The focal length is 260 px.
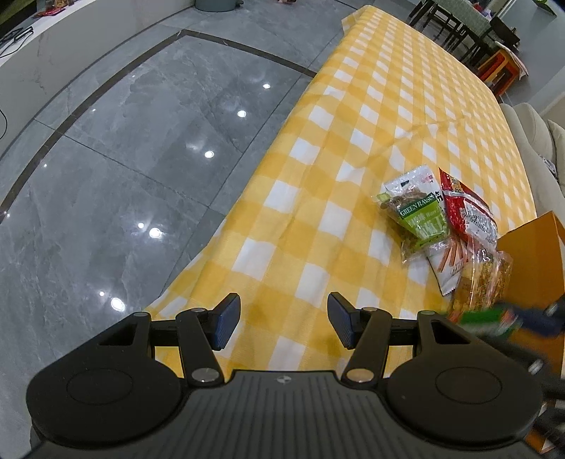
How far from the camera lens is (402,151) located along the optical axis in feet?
0.982

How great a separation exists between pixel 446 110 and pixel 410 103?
0.121 m

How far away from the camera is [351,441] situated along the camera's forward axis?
4.0 cm

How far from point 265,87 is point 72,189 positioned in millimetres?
739

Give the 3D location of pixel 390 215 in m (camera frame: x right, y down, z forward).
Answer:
(0.107, -0.020, 0.243)

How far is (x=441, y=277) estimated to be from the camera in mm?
237

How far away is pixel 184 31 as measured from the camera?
0.915 m

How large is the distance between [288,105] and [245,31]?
1.976 ft

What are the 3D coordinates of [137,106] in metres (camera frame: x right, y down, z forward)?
(-0.479, -0.424, 0.698)

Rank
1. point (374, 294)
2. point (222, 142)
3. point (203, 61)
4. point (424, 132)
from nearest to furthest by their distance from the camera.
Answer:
point (374, 294) < point (424, 132) < point (222, 142) < point (203, 61)

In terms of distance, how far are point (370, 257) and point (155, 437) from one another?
221mm

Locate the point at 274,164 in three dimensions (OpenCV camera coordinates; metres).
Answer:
(-0.008, -0.067, 0.244)

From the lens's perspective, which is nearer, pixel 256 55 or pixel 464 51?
pixel 256 55

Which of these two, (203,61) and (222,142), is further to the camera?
(203,61)

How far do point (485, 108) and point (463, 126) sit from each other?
0.291 m

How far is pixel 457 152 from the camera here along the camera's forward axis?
0.352 m

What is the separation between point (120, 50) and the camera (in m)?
0.786

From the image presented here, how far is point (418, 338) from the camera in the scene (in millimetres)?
78

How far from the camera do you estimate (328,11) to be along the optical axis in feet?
4.684

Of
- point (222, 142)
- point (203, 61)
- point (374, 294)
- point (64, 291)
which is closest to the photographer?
point (374, 294)

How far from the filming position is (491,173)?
1.230 ft

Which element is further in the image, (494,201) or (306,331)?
(494,201)

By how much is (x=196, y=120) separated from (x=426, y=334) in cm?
82.8
